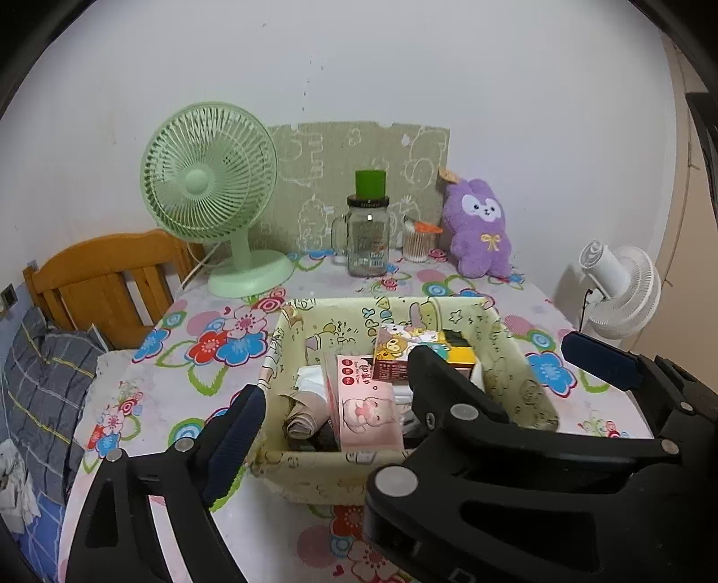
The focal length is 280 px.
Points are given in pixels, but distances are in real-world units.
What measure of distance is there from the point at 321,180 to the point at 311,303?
378 millimetres

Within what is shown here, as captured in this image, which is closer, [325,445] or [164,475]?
[164,475]

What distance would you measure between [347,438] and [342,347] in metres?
0.117

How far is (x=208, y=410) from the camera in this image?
249mm

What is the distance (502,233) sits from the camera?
478 mm

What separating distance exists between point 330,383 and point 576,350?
0.171 m

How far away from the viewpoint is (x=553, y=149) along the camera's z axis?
47.4cm

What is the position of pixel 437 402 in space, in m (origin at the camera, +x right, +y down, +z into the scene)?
(0.021, 0.025, 0.074)

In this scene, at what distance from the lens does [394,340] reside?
8.02 inches

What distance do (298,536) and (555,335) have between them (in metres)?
0.419

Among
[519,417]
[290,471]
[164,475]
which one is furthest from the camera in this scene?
[519,417]

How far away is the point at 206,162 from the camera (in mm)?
272

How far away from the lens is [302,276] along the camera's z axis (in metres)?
0.495

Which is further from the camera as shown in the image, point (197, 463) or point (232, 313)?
point (232, 313)

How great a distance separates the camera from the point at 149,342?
0.331 m

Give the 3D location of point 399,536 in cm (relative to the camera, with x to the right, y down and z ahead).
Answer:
(0.8, 4.7, 4.4)

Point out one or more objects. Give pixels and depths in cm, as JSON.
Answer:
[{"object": "pale yellow fabric basket", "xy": [507, 350], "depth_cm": 20.0}, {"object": "pink tissue pack", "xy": [366, 404], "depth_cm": 17.7}, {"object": "rolled beige cloth", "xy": [305, 413], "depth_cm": 17.2}, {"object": "yellow cartoon tissue pack", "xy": [395, 347], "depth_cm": 19.3}, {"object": "purple plush bunny", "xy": [480, 228], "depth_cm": 46.7}]

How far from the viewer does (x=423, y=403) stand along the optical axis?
7.7 centimetres
